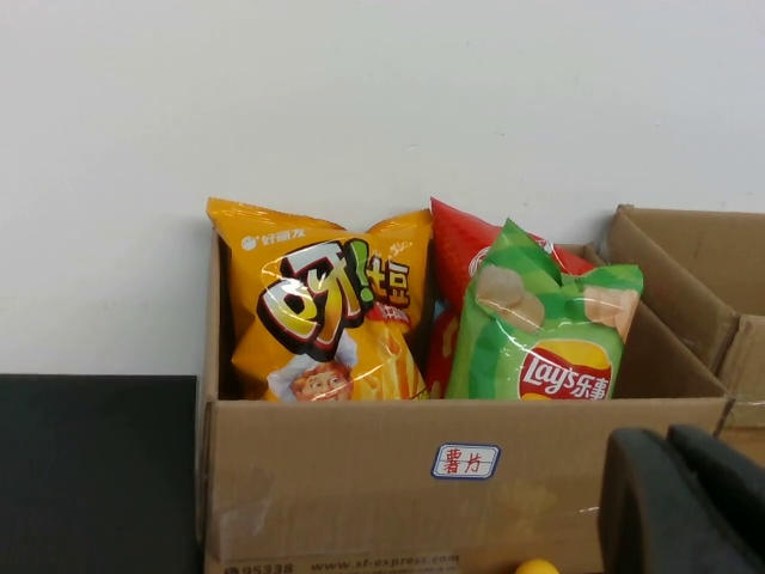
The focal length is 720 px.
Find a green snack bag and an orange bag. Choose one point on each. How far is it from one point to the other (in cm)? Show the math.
Green snack bag: at (543, 331), depth ≈ 46.5 cm
Orange bag: at (328, 298), depth ≈ 50.6 cm
Gap across the image ≈ 14.3 cm
Depth gap = 50.6 − 46.5 = 4.1 cm
Total distance = √(gap across the image² + depth gap²) = √(14.3² + 4.1²) = 14.9 cm
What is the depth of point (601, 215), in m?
0.617
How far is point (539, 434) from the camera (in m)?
0.423
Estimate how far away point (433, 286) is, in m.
0.587
